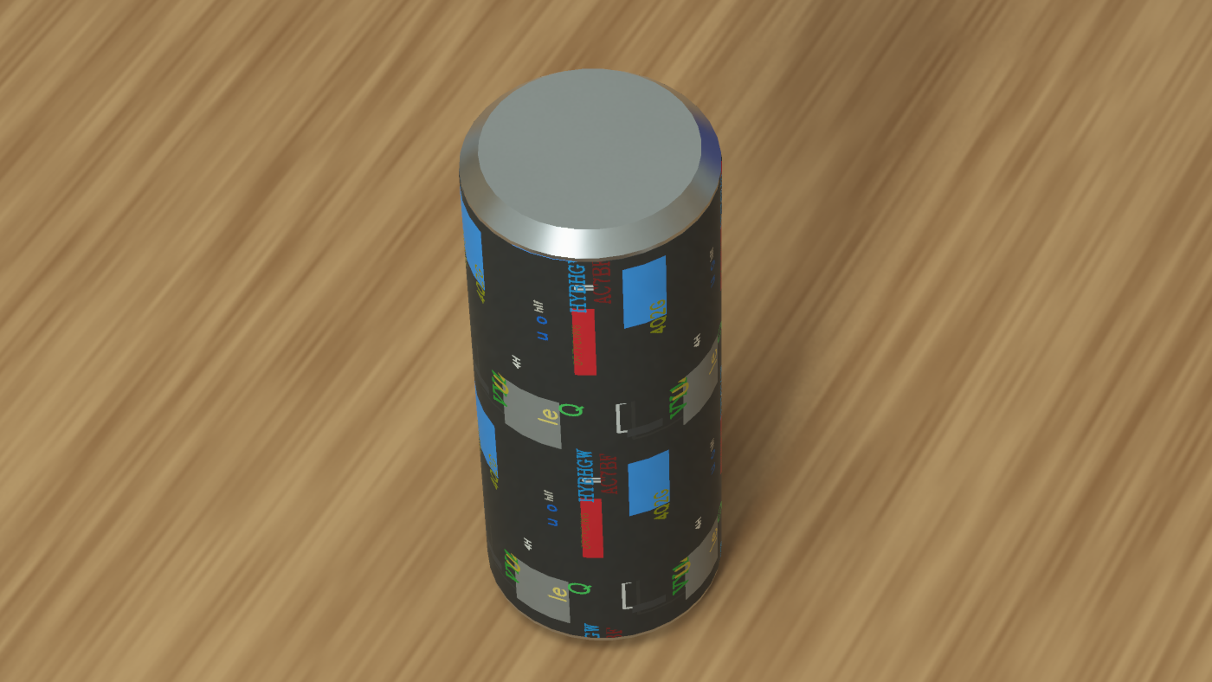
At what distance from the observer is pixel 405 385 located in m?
0.888

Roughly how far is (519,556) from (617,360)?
7.7 centimetres

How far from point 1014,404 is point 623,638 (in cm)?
11.5

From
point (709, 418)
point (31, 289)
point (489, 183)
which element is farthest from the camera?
point (31, 289)

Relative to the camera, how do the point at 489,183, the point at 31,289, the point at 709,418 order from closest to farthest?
the point at 489,183 → the point at 709,418 → the point at 31,289

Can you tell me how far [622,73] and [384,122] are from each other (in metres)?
0.190

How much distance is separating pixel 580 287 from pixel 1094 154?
0.230m

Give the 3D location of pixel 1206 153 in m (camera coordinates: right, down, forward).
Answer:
(0.149, -0.047, 0.932)

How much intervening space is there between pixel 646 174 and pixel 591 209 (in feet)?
0.047

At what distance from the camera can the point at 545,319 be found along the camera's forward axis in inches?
29.67

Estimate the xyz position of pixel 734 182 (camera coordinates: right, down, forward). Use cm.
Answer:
(3.2, -3.9, 92.9)

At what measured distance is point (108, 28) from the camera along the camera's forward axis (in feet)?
3.184

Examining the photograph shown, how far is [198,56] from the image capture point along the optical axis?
37.91 inches

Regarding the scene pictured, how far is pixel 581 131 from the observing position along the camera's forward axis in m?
0.755

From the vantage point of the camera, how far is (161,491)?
2.850ft

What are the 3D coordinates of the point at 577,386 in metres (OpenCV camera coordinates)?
(-0.006, 0.009, 0.767)

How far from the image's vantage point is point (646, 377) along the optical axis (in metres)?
0.768

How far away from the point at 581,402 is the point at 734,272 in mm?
146

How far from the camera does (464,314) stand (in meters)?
0.902

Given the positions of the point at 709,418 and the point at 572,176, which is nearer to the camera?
the point at 572,176

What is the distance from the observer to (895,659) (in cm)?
83.2

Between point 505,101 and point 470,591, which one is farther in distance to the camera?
point 470,591
